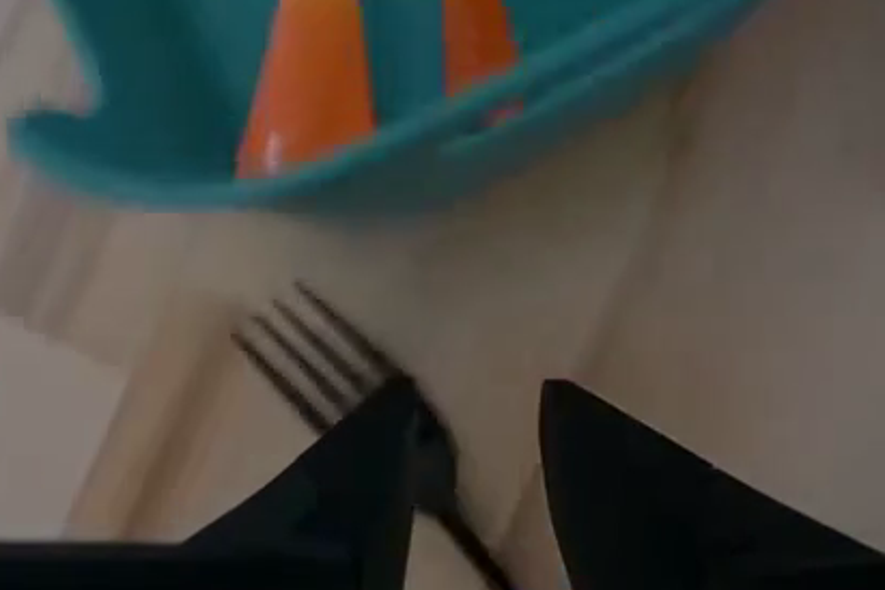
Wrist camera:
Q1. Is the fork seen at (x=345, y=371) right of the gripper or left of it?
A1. left

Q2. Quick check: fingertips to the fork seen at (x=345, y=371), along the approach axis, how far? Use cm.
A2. 4.4

